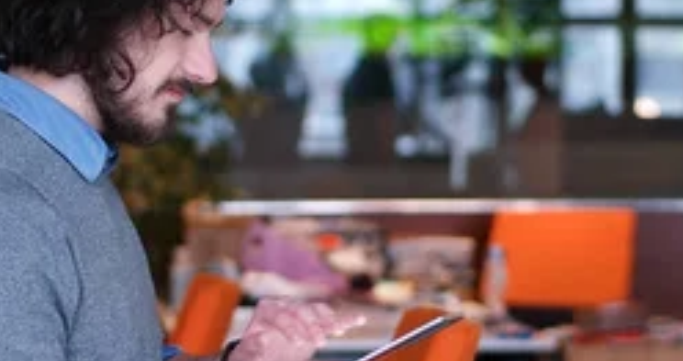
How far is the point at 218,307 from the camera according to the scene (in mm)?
5012

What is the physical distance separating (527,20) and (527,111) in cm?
49

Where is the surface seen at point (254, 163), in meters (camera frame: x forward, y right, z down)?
(11.49, -0.41, -0.08)

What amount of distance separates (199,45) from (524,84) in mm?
9435

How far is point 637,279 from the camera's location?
9660mm

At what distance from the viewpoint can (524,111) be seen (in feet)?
38.3

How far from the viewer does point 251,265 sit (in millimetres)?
8135

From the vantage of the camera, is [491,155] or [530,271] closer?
[530,271]

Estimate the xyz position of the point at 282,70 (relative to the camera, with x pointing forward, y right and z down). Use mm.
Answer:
(11894, -292, -544)

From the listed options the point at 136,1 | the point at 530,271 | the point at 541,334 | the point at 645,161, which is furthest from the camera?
the point at 645,161

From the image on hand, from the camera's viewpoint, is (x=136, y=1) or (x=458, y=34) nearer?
(x=136, y=1)

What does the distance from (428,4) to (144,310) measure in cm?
956

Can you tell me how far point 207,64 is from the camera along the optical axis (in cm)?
237

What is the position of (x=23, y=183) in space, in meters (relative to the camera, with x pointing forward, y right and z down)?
(2.24, -0.30, 0.00)

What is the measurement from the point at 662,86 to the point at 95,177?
9.48 metres

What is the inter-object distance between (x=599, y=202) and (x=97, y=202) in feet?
28.3

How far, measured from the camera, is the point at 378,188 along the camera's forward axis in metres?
11.4

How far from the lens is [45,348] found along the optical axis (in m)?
2.15

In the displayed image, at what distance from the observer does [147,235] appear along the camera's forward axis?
776cm

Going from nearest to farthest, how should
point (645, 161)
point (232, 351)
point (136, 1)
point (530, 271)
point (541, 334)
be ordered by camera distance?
point (136, 1) < point (232, 351) < point (541, 334) < point (530, 271) < point (645, 161)

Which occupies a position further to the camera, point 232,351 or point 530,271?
point 530,271

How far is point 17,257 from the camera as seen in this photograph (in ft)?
7.11

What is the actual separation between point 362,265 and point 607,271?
1233 mm
